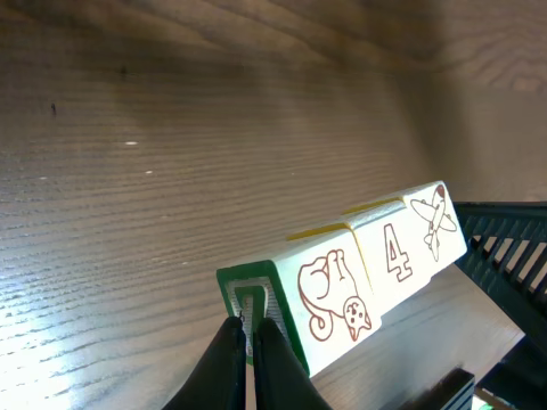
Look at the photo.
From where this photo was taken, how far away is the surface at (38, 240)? roughly 16.2cm
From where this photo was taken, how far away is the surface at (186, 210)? roughly 21.1cm
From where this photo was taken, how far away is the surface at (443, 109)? roughly 39.4cm
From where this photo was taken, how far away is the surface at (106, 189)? roughly 18.0cm
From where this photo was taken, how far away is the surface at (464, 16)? roughly 39.3cm
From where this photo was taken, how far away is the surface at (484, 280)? roughly 14.6cm
